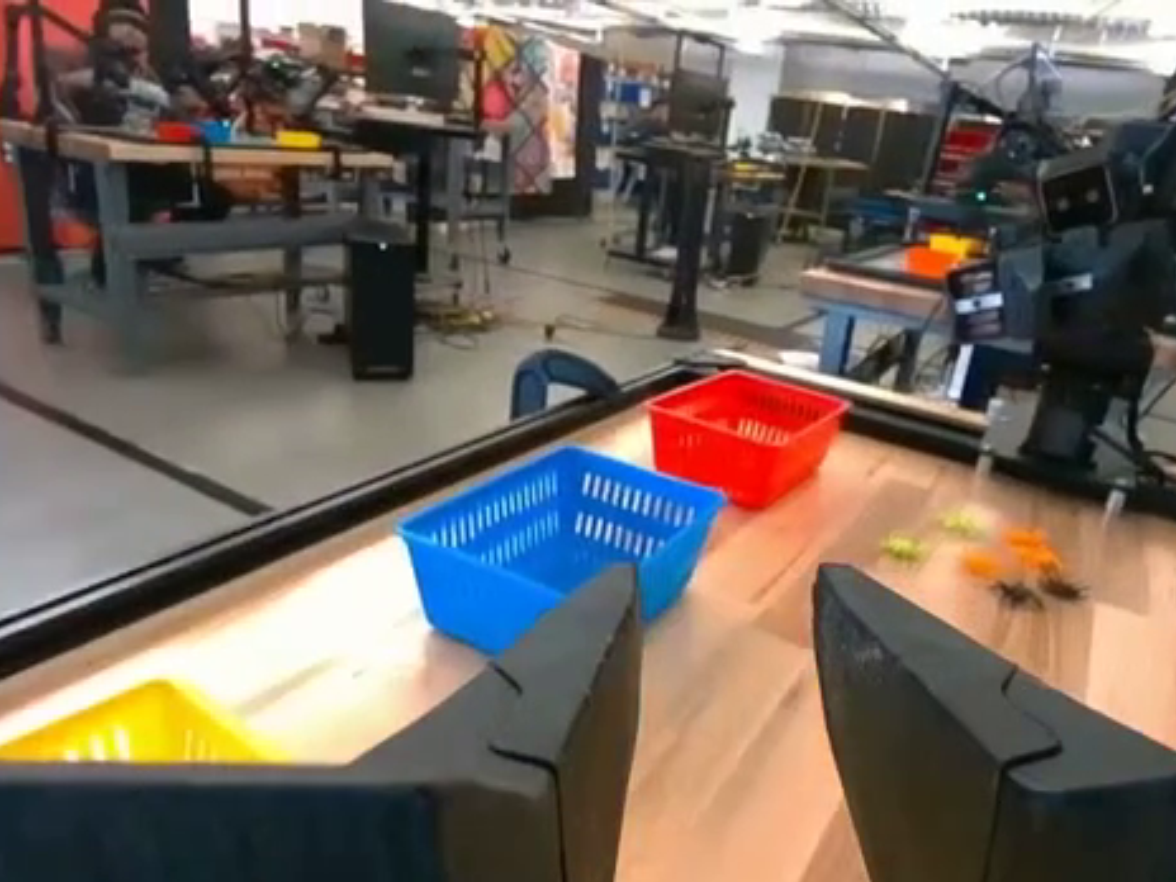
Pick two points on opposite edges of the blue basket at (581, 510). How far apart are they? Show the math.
Actual span ~ 15.9 cm
Opposite edges: (417, 575), (717, 510)
Span in pixels = sqrt((717 - 417)**2 + (575 - 510)**2) = 307 px
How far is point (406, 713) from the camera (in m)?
0.354
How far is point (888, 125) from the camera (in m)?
5.430
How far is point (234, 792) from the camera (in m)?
0.035
